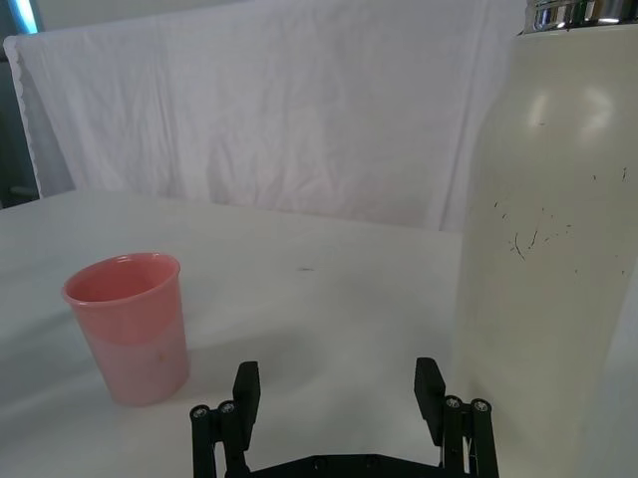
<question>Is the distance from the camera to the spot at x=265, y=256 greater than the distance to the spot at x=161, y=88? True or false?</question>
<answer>False.</answer>
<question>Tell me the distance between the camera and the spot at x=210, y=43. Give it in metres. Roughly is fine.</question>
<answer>0.64 m.</answer>
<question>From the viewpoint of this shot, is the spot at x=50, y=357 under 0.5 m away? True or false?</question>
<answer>True.</answer>
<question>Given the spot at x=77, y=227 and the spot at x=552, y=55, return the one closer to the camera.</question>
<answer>The spot at x=552, y=55.</answer>
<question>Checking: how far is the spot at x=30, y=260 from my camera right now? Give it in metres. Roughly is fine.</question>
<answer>0.49 m.</answer>
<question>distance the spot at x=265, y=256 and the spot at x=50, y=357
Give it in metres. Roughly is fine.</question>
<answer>0.23 m.</answer>
